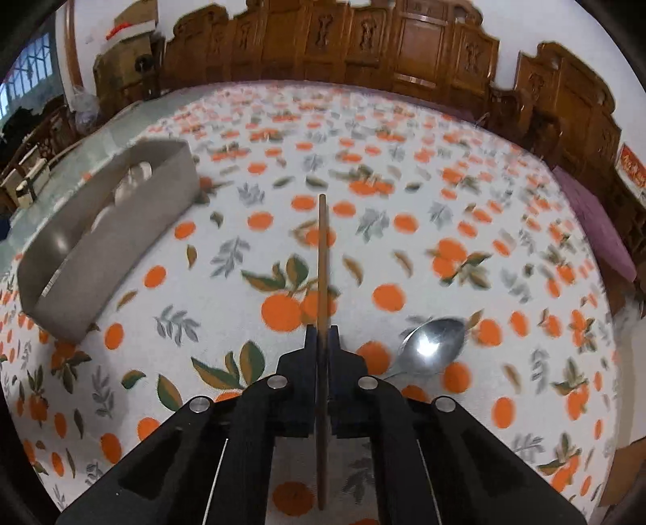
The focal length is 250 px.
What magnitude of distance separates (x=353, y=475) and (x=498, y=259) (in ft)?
0.648

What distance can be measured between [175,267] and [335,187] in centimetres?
15.4

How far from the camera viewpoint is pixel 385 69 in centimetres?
81.1

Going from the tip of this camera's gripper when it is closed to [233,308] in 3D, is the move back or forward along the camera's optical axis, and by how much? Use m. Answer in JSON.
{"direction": "forward", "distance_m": 0.019}

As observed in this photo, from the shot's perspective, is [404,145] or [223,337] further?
[404,145]

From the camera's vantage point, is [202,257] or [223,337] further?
[202,257]

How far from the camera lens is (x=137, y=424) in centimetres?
9.8

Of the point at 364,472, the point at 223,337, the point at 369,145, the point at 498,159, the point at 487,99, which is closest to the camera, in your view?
the point at 364,472

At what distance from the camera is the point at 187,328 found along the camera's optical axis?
0.139 m

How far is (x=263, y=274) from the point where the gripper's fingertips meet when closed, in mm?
63

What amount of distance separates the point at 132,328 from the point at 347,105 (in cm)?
46.4

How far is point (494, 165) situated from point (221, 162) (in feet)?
1.267

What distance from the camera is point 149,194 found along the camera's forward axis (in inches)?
6.10

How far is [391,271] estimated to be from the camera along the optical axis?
0.167 meters

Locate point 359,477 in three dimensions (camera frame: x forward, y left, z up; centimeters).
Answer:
(9.3, -1.9, -10.4)

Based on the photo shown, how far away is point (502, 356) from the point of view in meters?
0.129

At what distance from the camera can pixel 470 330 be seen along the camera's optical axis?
0.464 feet

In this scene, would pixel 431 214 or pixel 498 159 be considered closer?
pixel 431 214

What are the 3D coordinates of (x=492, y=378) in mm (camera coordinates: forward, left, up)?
(121, -109, -68)

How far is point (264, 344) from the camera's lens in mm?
136

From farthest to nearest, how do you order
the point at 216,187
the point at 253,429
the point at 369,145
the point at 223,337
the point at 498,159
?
the point at 498,159 → the point at 369,145 → the point at 216,187 → the point at 223,337 → the point at 253,429

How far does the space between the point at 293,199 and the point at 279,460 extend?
194 millimetres

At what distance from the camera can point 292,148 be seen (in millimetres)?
269

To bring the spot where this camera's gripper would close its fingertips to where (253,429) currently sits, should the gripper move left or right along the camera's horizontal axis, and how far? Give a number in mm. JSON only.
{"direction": "left", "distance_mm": 20}

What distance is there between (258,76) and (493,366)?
1514 mm

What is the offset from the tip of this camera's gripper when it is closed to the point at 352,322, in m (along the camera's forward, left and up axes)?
(0.016, -0.017, 0.007)

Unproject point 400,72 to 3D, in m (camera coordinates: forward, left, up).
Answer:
(0.794, -0.351, 0.889)
